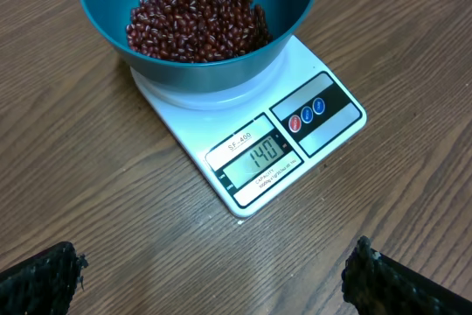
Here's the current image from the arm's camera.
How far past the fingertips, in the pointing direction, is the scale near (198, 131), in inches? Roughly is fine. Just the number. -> 6
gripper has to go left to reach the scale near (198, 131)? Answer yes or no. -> Yes.
